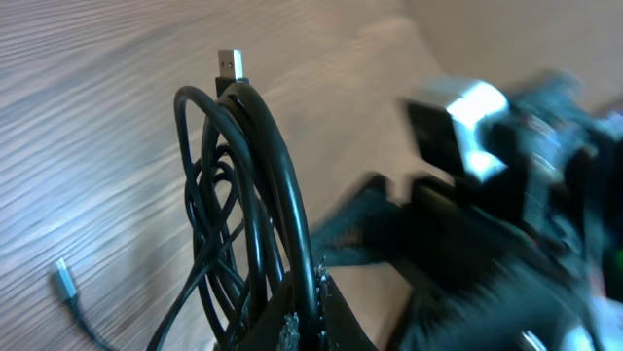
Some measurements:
the point at 417,60 depth estimate (mm)	715
line length the point at 247,156 to the point at 417,60 (mm)	719
lens-to-point at 259,328 distance (mm)	61
closer to viewer the point at 408,148 vs the point at 495,268	point at 495,268
lens-to-point at 247,156 distance (mm)	94
true distance the point at 495,268 to the point at 564,198 (mm)	46
depth at the point at 564,198 (mm)	142
depth at the point at 593,175 (mm)	141
